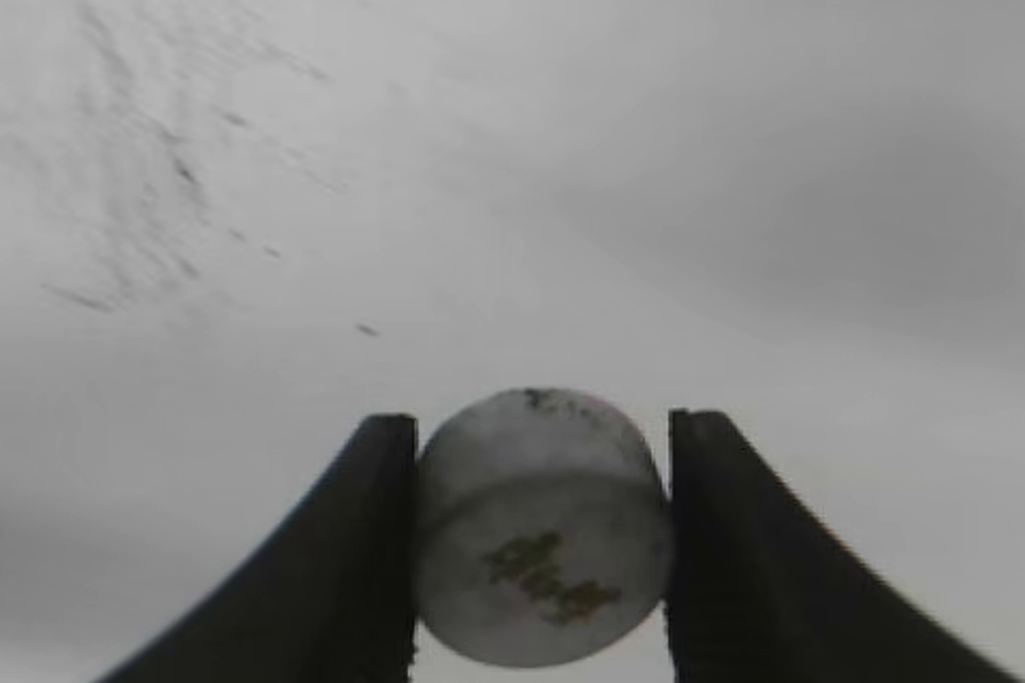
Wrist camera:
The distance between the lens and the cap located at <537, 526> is 10.4 cm.
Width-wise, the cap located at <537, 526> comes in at 2.6 cm.
